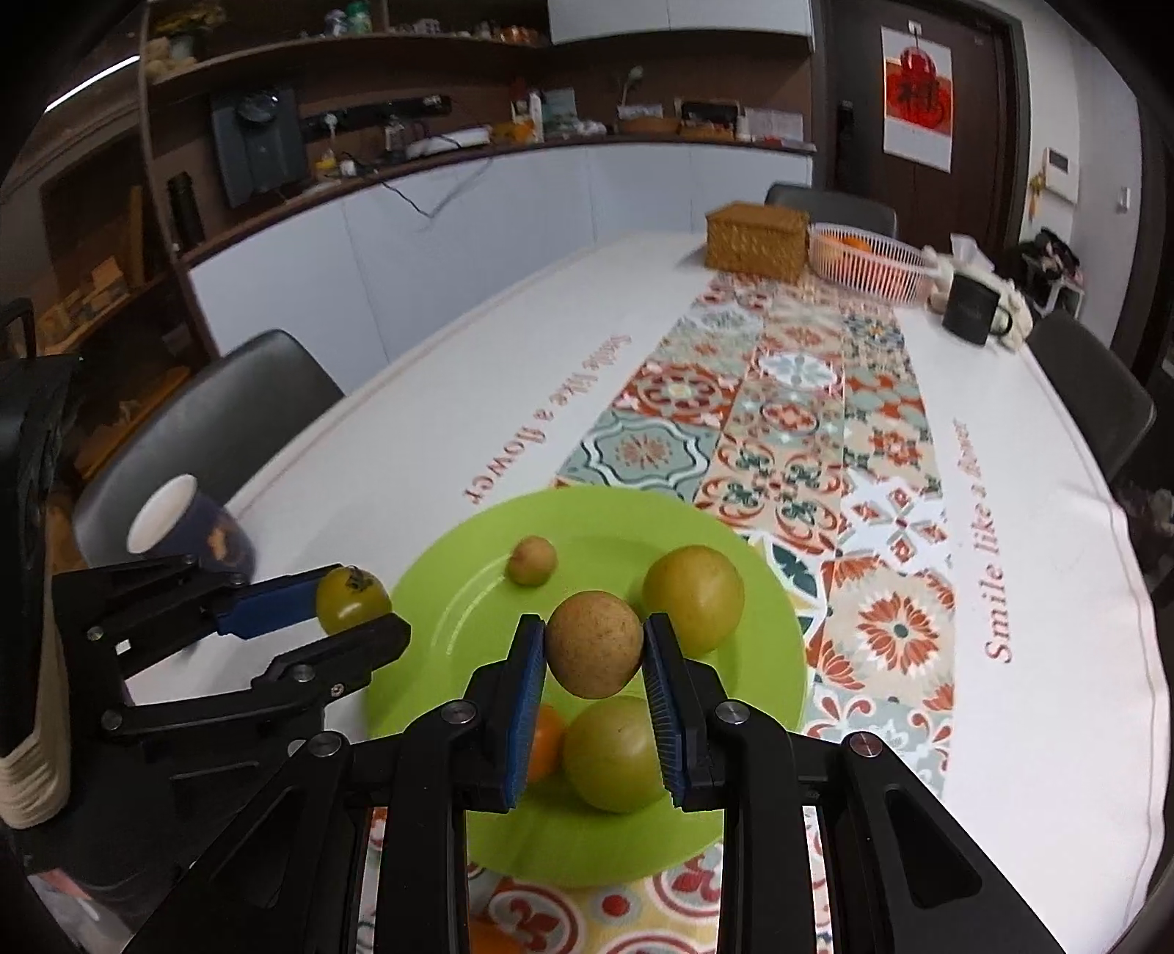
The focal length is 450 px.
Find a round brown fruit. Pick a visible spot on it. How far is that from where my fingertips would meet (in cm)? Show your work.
Where the fingertips would meet: pixel (597, 630), depth ≈ 12.9 cm
Round brown fruit: pixel (596, 643), depth ≈ 10.6 cm
Ahead = object depth - fingertip depth = 10.6 - 12.9 = -2.3 cm
Right of the fingertips ≈ 0.0 cm
Down from the fingertips ≈ -0.3 cm
Distance = sqrt(ahead^2 + right^2 + down^2) = sqrt((-2.3)^2 + 0.0^2 + (-0.3)^2) = 2.3 cm
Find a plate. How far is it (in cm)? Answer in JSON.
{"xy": [456, 588], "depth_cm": 24.3}
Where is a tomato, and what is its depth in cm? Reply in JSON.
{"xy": [351, 596], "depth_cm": 13.7}
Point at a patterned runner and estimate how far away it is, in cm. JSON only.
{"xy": [793, 412], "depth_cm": 35.6}
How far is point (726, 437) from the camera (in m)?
0.336
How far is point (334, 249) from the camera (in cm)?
75.6
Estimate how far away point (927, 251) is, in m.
0.566
